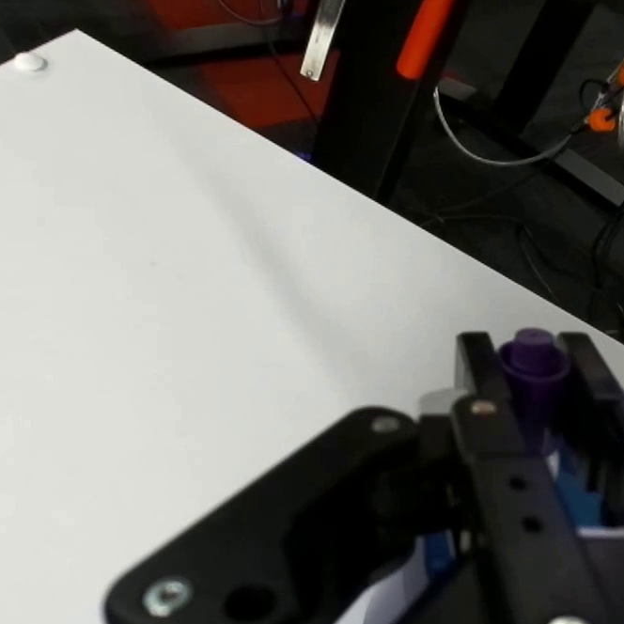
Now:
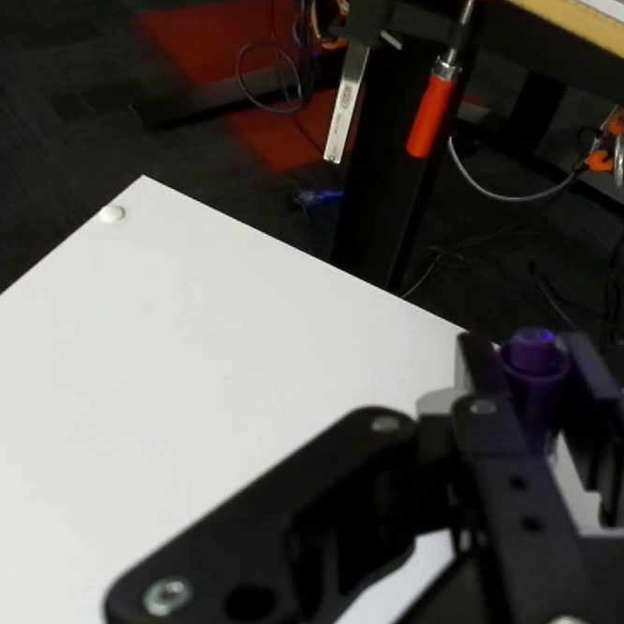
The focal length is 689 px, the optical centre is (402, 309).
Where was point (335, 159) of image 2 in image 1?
[314, 74]
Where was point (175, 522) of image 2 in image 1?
[64, 433]
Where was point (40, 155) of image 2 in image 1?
out of view
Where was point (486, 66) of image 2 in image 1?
[475, 47]
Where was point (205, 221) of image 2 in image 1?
[149, 90]
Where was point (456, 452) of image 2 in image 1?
on the gripper
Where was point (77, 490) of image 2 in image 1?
out of view
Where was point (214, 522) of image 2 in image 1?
on the gripper
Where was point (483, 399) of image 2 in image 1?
on the gripper
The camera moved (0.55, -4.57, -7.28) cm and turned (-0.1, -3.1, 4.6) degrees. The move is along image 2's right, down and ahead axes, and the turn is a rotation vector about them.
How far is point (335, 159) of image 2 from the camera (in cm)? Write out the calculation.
Same point in image 1: (314, 74)
Lens distortion: small
With the camera's turn undone = (314, 74) rotated by (0.1, 3.1, -4.6) degrees = (333, 80)
Disparity in y = 80 - 159 = -79 px
Pixels from centre = 80 - 309 = -229 px
Depth = (focal length × move down - pixels from centre × move ahead) / disparity = (689 × (-4.57) - (-229) × (-7.28)) / (-79) = (-3148.73 - 1667.12) / (-79) = -4815.85 / (-79) = 61.0 cm
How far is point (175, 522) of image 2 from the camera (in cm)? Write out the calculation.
Same point in image 1: (64, 433)
Lens distortion: small
With the camera's turn undone = (64, 433) rotated by (0.1, 3.1, -4.6) degrees = (120, 453)
Disparity in y = 453 - 522 = -69 px
Pixels from centre = 453 - 309 = 144 px
Depth = (focal length × move down - pixels from centre × move ahead) / disparity = (689 × (-4.57) - 144 × (-7.28)) / (-69) = (-3148.73 - (-1048.32)) / (-69) = -2100.41 / (-69) = 30.4 cm
